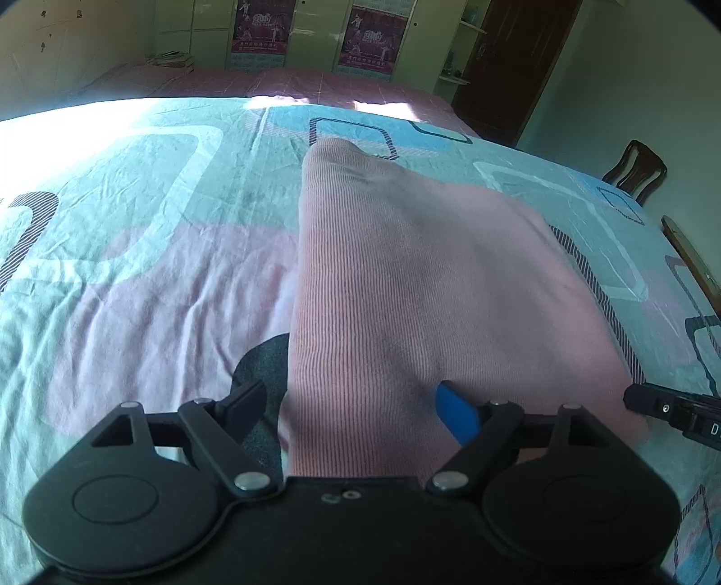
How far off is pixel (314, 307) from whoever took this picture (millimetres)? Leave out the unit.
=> 163
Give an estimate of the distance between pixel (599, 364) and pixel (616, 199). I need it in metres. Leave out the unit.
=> 0.596
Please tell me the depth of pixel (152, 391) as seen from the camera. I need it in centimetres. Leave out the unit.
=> 14.7
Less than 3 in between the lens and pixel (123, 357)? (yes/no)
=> No.
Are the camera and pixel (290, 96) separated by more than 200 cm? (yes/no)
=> No.
